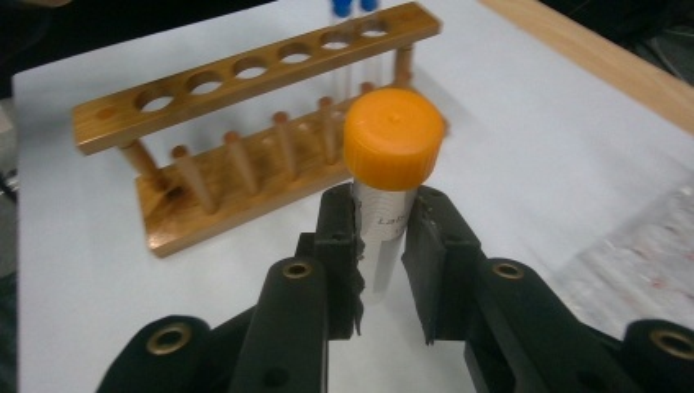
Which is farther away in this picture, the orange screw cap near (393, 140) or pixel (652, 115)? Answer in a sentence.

Pixel (652, 115) is deeper.

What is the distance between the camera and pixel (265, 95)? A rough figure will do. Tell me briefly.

Looks like 34 centimetres.

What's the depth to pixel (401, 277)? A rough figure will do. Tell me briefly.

23 centimetres, roughly.

